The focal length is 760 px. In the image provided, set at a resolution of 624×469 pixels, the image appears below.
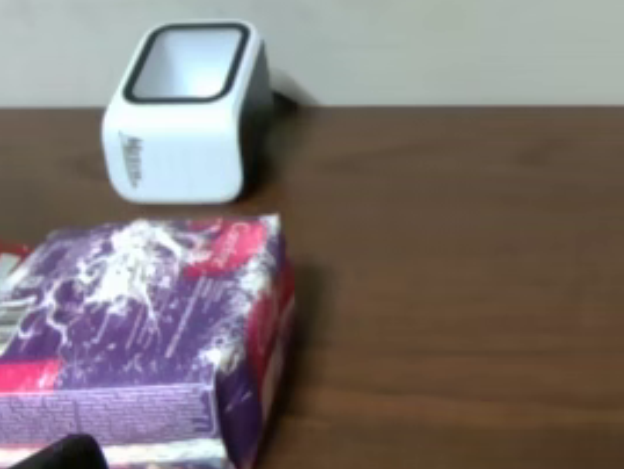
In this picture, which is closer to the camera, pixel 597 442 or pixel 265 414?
pixel 597 442

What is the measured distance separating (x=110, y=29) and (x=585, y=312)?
455 mm

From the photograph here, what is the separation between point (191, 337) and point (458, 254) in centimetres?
17.8

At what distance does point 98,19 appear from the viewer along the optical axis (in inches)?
25.24

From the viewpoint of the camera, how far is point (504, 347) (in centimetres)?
34.9

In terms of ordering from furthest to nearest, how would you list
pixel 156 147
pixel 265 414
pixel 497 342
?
pixel 156 147, pixel 497 342, pixel 265 414

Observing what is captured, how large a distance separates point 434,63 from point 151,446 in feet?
1.297

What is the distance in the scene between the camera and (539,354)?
34.2 cm

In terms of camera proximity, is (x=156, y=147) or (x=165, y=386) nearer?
(x=165, y=386)

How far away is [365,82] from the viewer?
61.3 centimetres

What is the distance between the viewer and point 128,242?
14.19 inches

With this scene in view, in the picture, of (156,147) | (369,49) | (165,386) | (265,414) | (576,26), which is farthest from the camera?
(369,49)

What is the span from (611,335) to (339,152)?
0.265 m

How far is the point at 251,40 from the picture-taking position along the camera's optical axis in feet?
1.705

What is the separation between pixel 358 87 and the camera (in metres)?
0.617

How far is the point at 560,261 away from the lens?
0.400 meters

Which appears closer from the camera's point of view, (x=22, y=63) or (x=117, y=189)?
(x=117, y=189)

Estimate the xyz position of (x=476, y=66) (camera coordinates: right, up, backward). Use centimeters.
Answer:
(13.0, 13.3, -58.1)

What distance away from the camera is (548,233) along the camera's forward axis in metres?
0.425

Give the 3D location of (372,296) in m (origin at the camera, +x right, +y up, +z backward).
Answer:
(0.033, -0.032, -0.400)

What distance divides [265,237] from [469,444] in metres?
0.132

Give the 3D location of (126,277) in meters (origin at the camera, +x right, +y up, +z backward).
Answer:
(-0.073, -0.017, -0.332)

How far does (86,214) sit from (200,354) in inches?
10.03
